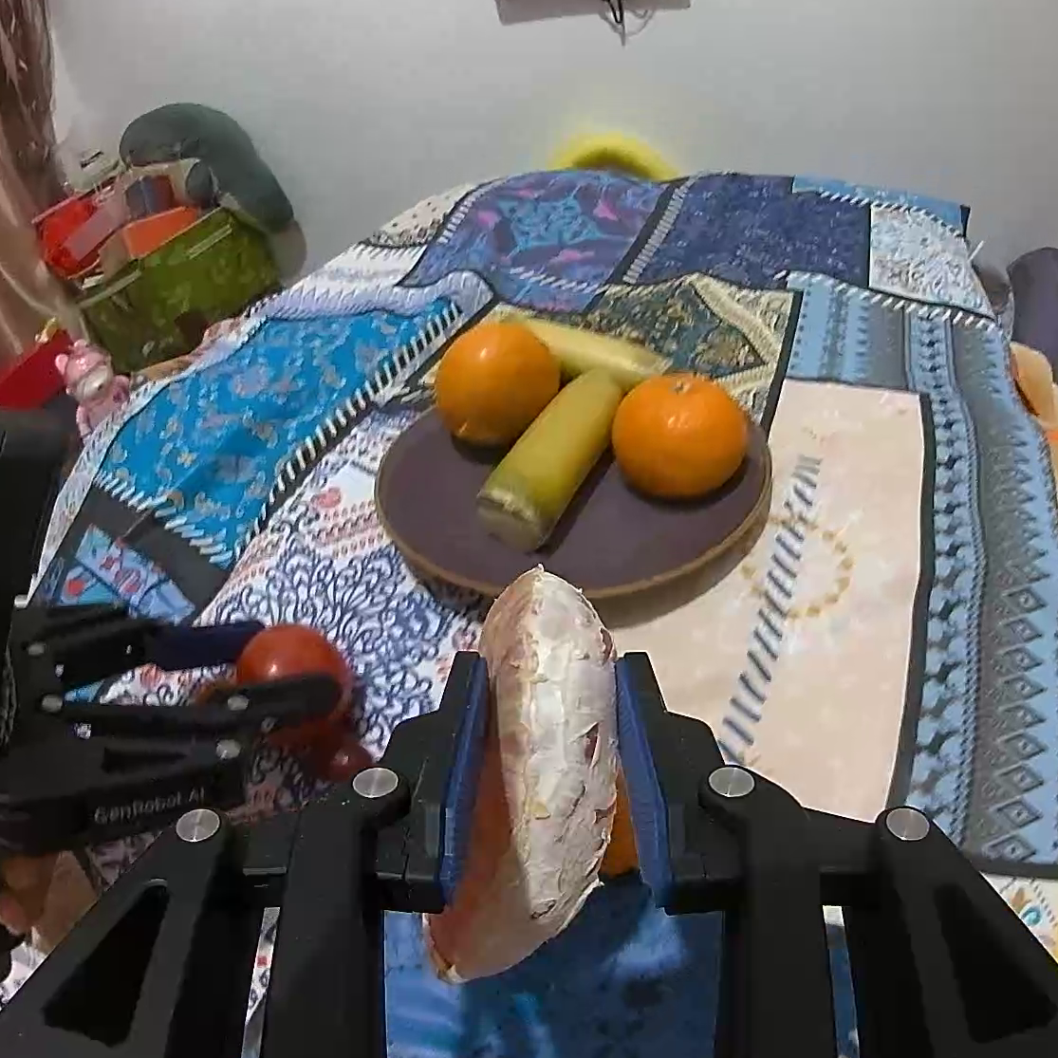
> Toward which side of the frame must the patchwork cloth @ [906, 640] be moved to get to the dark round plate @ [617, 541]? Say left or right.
left
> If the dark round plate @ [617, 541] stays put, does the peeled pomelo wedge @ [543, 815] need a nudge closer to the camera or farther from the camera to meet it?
farther
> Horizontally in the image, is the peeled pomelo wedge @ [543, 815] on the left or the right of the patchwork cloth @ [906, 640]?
left
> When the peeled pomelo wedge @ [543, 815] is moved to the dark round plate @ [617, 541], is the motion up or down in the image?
up
